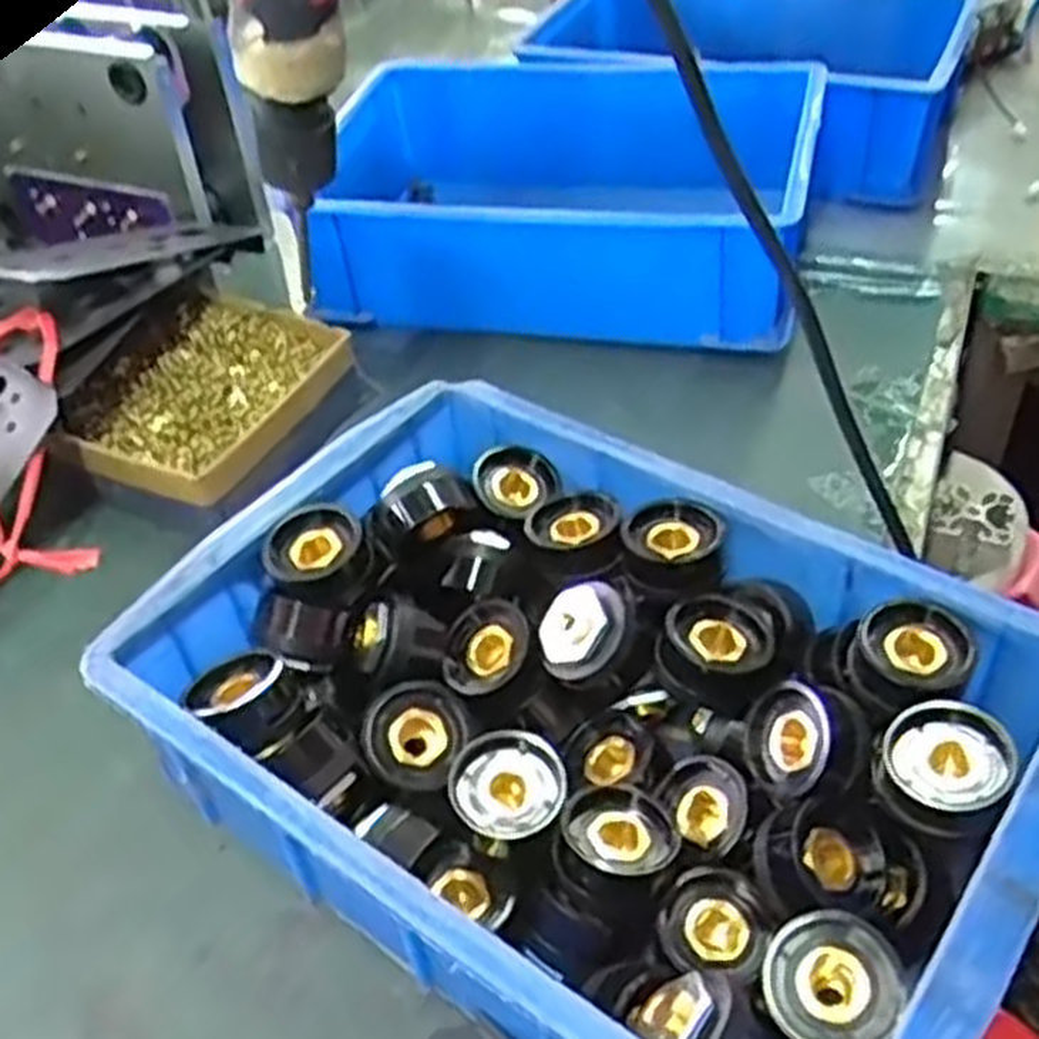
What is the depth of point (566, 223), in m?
0.643
